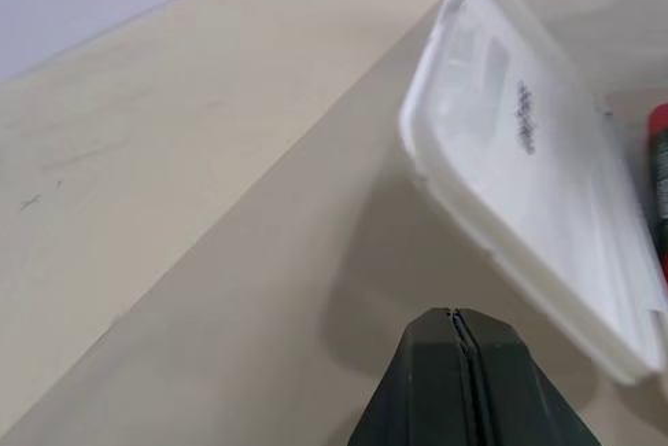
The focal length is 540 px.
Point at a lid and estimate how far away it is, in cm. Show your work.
Position in the image: (505, 133)
Edges: (429, 40), (659, 334)
Size in the image = sqrt((659 - 429)^2 + (334 - 40)^2) = 373 px
Real size: about 9.2 cm
Depth = focal length * real size / size in the image = 540 * 9.2 / 373 = 13.3 cm
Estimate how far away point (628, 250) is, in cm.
16.1
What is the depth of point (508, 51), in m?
0.19
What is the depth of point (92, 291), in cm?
20.7
